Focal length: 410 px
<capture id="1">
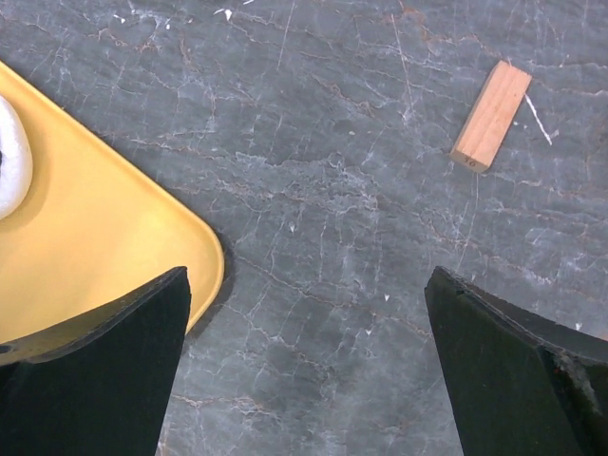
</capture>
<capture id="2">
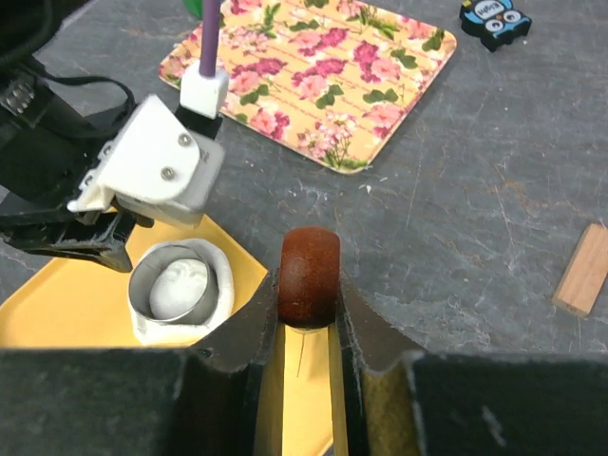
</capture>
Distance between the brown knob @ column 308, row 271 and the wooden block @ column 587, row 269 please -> 30.5 centimetres
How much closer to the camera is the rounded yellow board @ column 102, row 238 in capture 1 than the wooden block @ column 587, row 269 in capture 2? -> 7.2 centimetres
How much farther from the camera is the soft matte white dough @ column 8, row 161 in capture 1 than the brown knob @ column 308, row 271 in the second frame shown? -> 12.5 centimetres
